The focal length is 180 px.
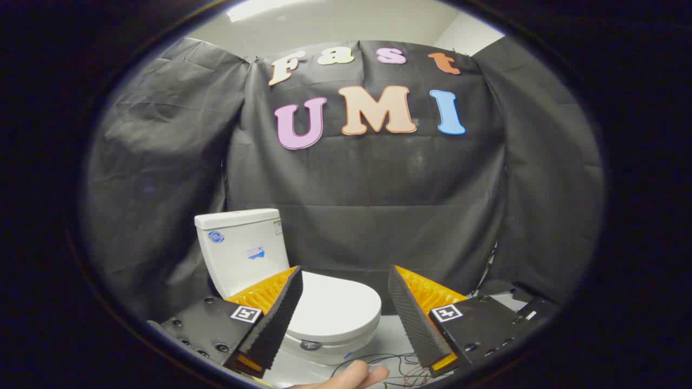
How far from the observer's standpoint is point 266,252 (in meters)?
0.60

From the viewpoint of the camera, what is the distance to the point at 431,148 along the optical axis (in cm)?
73.1

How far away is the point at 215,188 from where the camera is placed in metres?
0.77

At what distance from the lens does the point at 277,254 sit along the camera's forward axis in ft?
2.12

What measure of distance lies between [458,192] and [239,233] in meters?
0.96

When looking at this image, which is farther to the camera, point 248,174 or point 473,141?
point 248,174

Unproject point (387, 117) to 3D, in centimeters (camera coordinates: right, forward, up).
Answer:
(17.2, 71.5, 44.2)

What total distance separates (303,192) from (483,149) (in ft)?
3.21

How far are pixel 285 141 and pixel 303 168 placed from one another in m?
0.20

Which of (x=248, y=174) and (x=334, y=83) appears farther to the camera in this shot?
(x=248, y=174)

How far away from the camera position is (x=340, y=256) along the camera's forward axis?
0.83 meters

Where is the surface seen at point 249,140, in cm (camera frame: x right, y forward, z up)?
(-58.2, 84.8, 40.7)

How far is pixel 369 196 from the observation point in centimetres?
80.1

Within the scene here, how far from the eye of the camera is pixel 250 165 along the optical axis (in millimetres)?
847

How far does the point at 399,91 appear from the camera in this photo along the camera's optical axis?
0.68 meters

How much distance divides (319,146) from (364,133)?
0.23 meters
